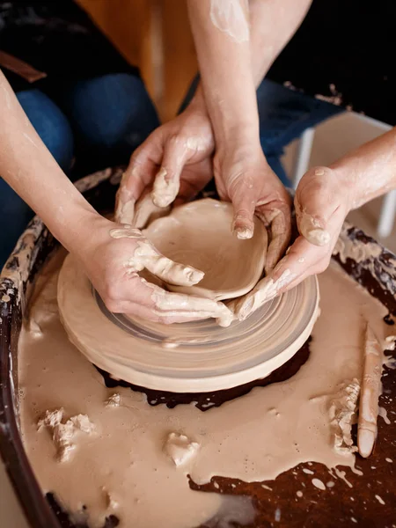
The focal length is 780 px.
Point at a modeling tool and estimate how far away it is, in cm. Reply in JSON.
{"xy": [370, 394], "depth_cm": 84.9}
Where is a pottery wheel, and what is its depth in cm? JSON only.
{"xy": [185, 341], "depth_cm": 86.1}
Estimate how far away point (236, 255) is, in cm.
96.7
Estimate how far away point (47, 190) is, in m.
0.897
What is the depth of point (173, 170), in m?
1.013
